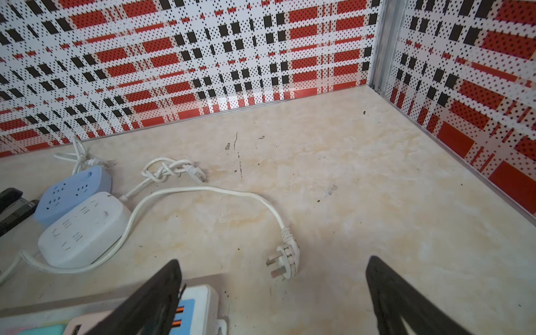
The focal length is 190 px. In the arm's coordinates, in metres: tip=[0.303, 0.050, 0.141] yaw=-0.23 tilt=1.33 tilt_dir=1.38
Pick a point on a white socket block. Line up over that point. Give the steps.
White socket block: at (77, 239)
Going straight down, the gripper lands at: (290, 330)
Error right in the picture ≈ -0.282 m
Error up in the picture ≈ 0.095 m
Picture right, in the arm's axes = (cos(yaw), sin(yaw)) = (cos(-0.23), sin(-0.23)) = (0.974, -0.228)
Picture up, in the arm's axes = (-sin(yaw), cos(yaw)) = (0.228, 0.974)
Move = error right × picture right + error up × picture up = -0.282 × (0.974, -0.228) + 0.095 × (0.228, 0.974) = (-0.253, 0.157) m
Goal = tip + move = (0.303, 0.050) + (-0.253, 0.157) = (0.050, 0.207) m
Length of the move = √((-0.253)² + 0.157²) = 0.298 m
Lined up before moving (within 0.02 m)? 0.298 ≥ 0.02, so no
